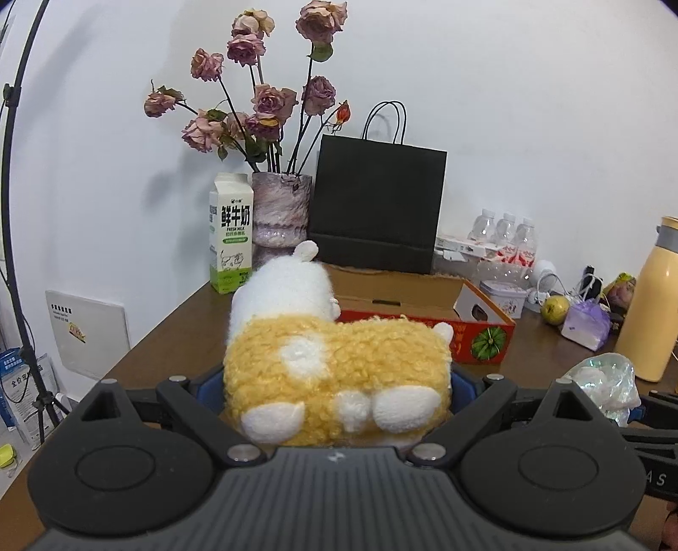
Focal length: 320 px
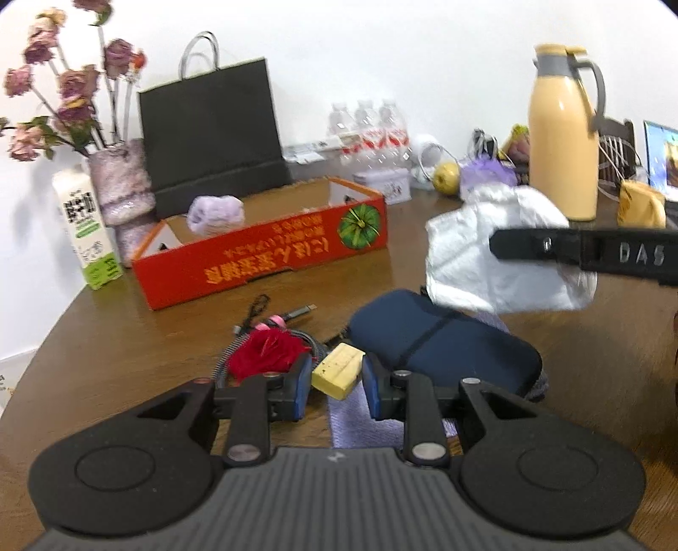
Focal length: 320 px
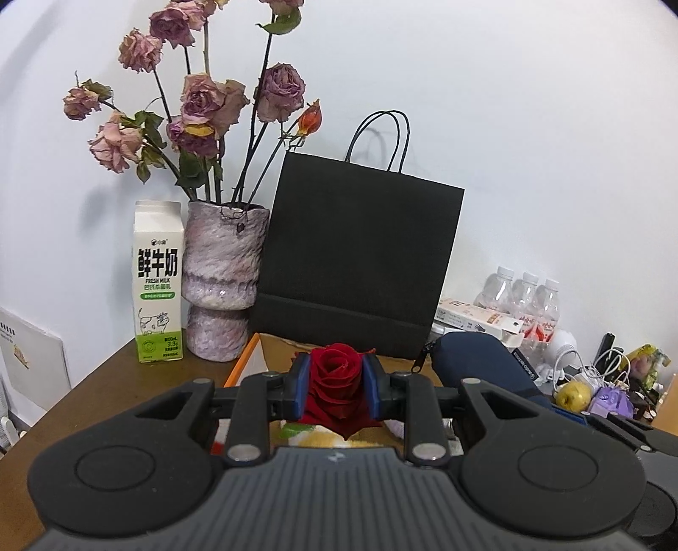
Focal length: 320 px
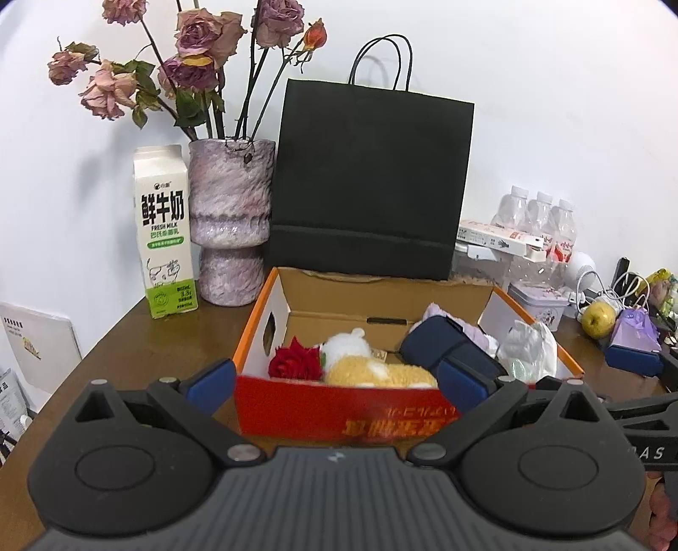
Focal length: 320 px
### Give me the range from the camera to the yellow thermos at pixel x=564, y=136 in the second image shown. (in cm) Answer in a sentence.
Its depth is about 37.2 centimeters.

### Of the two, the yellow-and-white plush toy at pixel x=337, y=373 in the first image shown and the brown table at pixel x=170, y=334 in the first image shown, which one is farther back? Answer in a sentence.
It would be the brown table.

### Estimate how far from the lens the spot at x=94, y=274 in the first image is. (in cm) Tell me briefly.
About 76.6 centimeters.

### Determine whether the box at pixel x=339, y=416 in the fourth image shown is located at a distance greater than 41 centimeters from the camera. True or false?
false

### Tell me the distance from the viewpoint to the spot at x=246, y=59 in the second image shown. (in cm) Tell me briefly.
Roughly 53.1 centimeters.

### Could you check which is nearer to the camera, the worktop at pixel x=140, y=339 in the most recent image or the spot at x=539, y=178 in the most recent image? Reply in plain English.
The worktop at pixel x=140, y=339 in the most recent image, by the look of it.

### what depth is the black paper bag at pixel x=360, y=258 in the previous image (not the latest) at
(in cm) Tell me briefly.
About 42.3 centimeters from the camera.

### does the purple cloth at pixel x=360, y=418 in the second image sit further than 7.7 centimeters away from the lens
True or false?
true

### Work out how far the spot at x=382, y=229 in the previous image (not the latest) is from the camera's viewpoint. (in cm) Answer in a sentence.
The camera is 41.3 centimeters from the spot at x=382, y=229 in the previous image (not the latest).

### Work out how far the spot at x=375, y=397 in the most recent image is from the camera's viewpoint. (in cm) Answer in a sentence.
I'd say 21.9 centimeters.

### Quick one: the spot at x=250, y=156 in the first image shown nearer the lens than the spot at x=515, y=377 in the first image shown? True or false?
false

